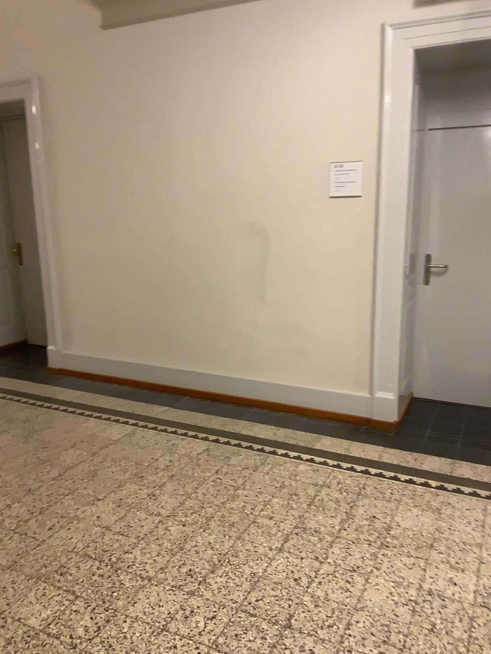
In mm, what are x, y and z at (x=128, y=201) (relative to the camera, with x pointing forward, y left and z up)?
(4297, 921, 933)

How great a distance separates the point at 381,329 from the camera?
140 inches

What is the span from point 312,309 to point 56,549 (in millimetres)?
2174

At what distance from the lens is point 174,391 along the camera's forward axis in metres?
4.37

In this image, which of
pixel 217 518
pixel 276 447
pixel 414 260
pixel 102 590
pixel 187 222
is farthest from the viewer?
pixel 187 222

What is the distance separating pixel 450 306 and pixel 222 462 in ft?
6.65

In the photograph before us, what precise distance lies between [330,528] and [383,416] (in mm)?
1248

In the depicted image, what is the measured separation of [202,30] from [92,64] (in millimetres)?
992

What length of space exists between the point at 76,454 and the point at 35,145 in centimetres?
273

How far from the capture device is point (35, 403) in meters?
4.21

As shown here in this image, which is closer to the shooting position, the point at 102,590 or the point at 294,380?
the point at 102,590

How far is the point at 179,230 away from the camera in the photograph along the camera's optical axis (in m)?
4.13

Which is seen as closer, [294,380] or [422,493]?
[422,493]

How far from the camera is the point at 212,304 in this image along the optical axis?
413 cm

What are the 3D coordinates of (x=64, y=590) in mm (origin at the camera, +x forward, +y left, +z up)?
(2182, 724, -1085)

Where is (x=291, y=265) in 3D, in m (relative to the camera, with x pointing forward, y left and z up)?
(3.78, -0.33, 0.38)

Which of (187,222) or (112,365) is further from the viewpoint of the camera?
(112,365)

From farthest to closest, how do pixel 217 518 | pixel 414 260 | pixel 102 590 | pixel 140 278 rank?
pixel 140 278 > pixel 414 260 > pixel 217 518 > pixel 102 590

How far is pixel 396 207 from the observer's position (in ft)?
11.1

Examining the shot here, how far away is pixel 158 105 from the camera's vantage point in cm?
400

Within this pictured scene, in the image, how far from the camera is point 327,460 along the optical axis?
3219 millimetres

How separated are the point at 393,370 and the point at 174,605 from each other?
6.95 feet

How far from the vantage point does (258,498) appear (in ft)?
9.27
